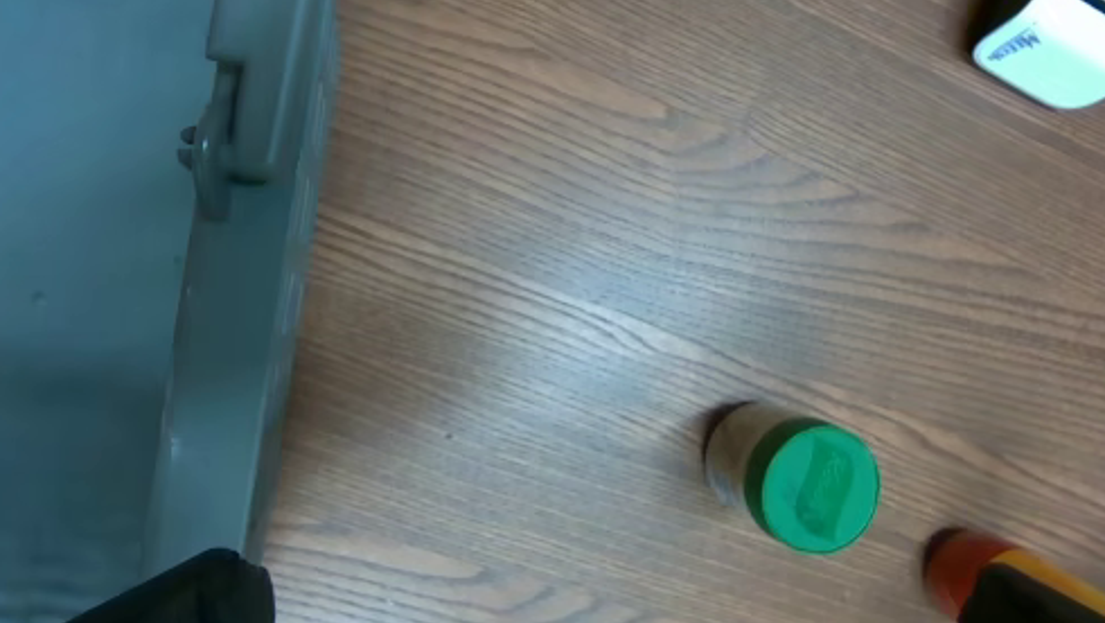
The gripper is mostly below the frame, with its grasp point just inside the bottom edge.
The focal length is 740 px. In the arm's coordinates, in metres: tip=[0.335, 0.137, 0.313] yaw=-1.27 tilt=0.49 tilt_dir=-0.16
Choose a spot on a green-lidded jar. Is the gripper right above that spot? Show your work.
Green-lidded jar: at (790, 466)
Going straight down, the gripper lands at: (475, 381)
Gap right in the picture: about 0.148 m
Gap up in the picture: about -0.035 m
Picture right, in the arm's axes = (cos(yaw), sin(yaw)) = (cos(-1.27), sin(-1.27)) = (0.296, -0.955)
Picture up, in the arm's axes = (-sin(yaw), cos(yaw)) = (0.955, 0.296)
Move = gap right * picture right + gap up * picture up = 0.148 * (0.296, -0.955) + (-0.035) * (0.955, 0.296) = (0.010, -0.152) m
Target = tip + move = (0.335, 0.137) + (0.010, -0.152) = (0.345, -0.015) m
Length of the move = sqrt(0.010^2 + (-0.152)^2) = 0.152 m
Lined up (within 0.02 m)? 0.152 >= 0.02, so no
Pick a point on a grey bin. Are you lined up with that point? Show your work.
Grey bin: at (98, 265)
Going straight down, the gripper lands at: (475, 381)
Gap right in the picture: about -0.184 m
Gap up in the picture: about 0.060 m
Picture right, in the arm's axes = (cos(yaw), sin(yaw)) = (cos(-1.27), sin(-1.27)) = (0.296, -0.955)
Picture up, in the arm's axes = (-sin(yaw), cos(yaw)) = (0.955, 0.296)
Move = gap right * picture right + gap up * picture up = -0.184 * (0.296, -0.955) + 0.060 * (0.955, 0.296) = (0.003, 0.193) m
Target = tip + move = (0.335, 0.137) + (0.003, 0.193) = (0.338, 0.330) m
Length of the move = sqrt(0.003^2 + 0.193^2) = 0.193 m
Lined up (within 0.02 m)? 0.193 >= 0.02, so no
